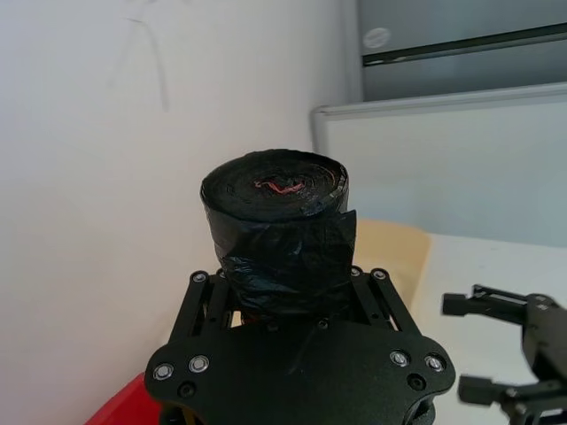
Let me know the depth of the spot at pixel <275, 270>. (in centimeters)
12.1 centimeters or so.
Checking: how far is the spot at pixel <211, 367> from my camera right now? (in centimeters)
Roughly 10.5 centimeters.
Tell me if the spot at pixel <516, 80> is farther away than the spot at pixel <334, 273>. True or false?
True
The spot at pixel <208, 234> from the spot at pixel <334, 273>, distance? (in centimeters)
I'd say 39.3 centimeters.
